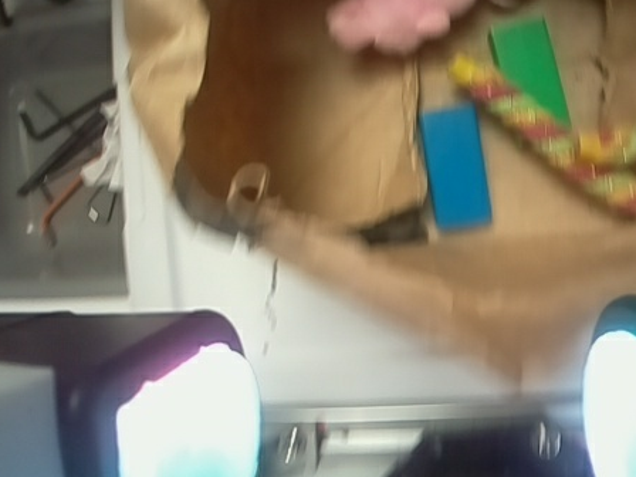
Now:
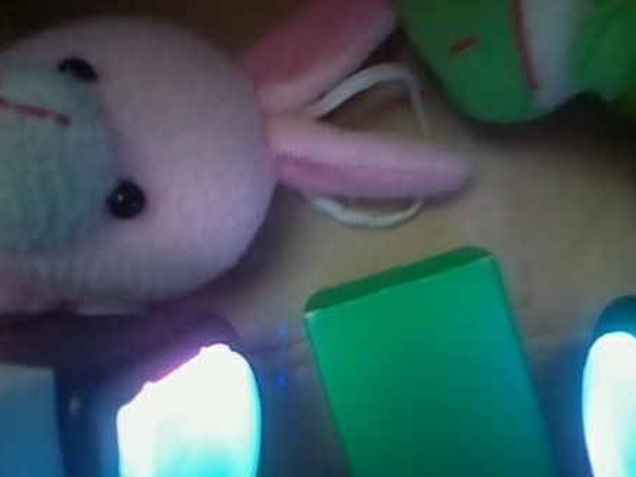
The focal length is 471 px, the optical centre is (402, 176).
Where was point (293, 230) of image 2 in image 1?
[480, 16]
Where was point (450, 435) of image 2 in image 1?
[531, 67]
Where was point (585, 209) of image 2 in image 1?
[578, 8]
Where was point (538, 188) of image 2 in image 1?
[561, 1]
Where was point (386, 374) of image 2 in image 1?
[512, 50]
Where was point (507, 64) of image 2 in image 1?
out of view
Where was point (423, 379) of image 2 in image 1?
[523, 52]
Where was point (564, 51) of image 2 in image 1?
out of view
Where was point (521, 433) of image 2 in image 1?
[552, 67]
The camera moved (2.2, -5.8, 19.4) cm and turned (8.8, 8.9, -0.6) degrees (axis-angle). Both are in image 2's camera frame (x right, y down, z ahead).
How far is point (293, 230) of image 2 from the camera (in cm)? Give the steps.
Same point in image 1: (480, 16)
Lens distortion: small
With the camera's turn undone = (480, 16) rotated by (-8.8, -8.9, 0.6) degrees = (406, 95)
Disparity in y = 95 - 230 = -135 px
Pixels from centre = 95 - 176 = -81 px
Depth = (focal length * move down - pixels from centre * move ahead) / disparity = (471 * (-5.8) - (-81) * 19.4) / (-135) = (-2731.8 - (-1571.4)) / (-135) = -1160.4 / (-135) = 8.6 cm
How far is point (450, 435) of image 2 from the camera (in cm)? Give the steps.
Same point in image 1: (531, 67)
Lens distortion: small
With the camera's turn undone = (531, 67) rotated by (-8.8, -8.9, 0.6) degrees = (454, 144)
Disparity in y = 144 - 435 = -291 px
Pixels from centre = 144 - 176 = -32 px
Depth = (focal length * move down - pixels from centre * move ahead) / disparity = (471 * (-5.8) - (-32) * 19.4) / (-291) = (-2731.8 - (-620.8)) / (-291) = -2111 / (-291) = 7.3 cm
